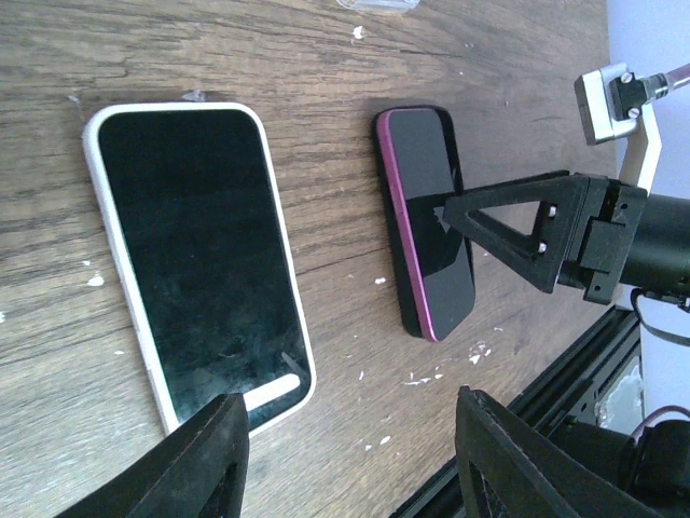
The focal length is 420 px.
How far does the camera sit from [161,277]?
0.170 meters

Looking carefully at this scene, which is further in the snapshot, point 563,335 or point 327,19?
point 563,335

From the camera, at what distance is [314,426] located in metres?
0.238

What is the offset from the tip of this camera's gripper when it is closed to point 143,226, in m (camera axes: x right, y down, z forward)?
(-0.081, -0.049, 0.070)

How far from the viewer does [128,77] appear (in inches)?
6.73

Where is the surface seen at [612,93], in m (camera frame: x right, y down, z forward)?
(0.142, -0.091, 0.226)

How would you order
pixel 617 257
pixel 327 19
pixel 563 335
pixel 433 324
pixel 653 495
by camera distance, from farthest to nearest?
pixel 563 335 → pixel 653 495 → pixel 433 324 → pixel 327 19 → pixel 617 257

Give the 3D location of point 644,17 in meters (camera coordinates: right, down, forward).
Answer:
(0.386, -0.320, 0.547)

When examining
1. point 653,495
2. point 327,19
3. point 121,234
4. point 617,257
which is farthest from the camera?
point 653,495

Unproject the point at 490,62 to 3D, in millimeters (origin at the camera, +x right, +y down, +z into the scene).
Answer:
(118, -168, 352)

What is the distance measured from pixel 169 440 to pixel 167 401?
116mm

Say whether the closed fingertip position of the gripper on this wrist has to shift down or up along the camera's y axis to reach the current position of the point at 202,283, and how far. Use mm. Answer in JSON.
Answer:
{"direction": "up", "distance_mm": 26}

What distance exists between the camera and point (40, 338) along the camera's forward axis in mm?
153

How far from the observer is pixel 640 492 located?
355 mm

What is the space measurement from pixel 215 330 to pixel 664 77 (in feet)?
0.840

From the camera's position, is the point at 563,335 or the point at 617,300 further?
the point at 617,300

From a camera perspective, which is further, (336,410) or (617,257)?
(336,410)

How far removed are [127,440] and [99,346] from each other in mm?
42

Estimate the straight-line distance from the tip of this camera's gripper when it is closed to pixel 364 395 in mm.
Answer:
175

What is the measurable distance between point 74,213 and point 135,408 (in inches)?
3.25

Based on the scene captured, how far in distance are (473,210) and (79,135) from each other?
21.3 centimetres

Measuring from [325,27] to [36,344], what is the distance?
20.9 centimetres

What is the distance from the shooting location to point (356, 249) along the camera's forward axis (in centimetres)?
25.6

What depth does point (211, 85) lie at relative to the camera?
0.194 meters

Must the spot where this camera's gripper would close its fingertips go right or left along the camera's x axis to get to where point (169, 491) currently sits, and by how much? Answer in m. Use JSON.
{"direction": "left", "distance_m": 0.025}

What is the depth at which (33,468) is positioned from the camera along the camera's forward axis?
0.153m

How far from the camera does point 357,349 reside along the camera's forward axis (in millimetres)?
258
